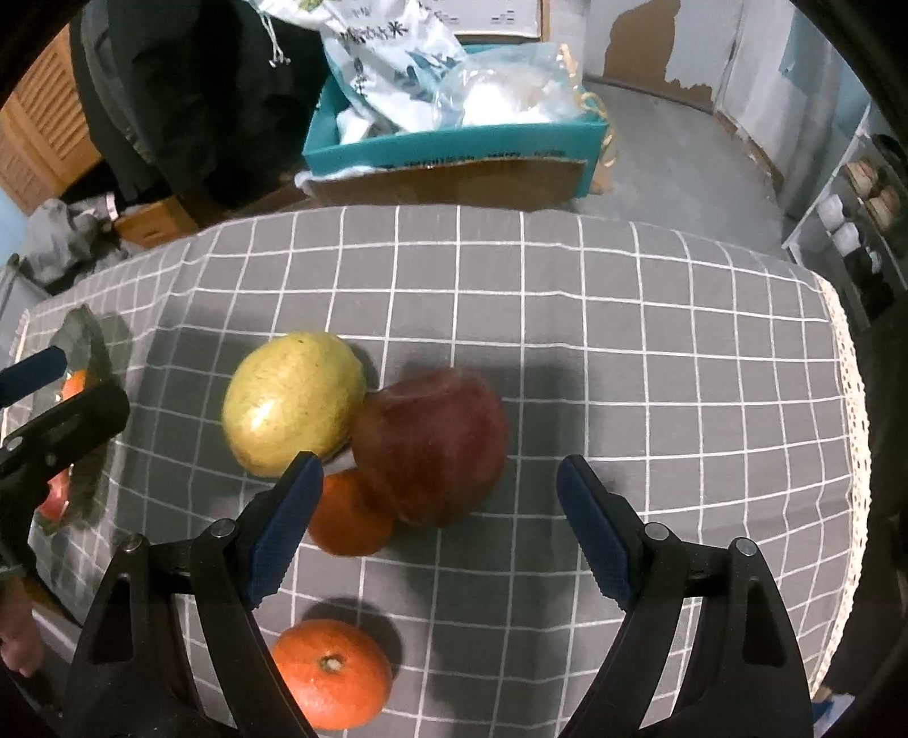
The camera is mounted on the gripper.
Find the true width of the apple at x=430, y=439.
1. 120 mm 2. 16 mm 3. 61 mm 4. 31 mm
3.
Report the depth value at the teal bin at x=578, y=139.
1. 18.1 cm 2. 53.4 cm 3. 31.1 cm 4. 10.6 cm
3.
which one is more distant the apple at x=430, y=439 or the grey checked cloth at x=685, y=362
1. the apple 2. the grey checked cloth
2.
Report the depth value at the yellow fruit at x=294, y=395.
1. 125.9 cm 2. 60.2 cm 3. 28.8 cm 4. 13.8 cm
4.
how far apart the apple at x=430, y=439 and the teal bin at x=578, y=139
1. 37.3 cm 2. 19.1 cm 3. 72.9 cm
1.
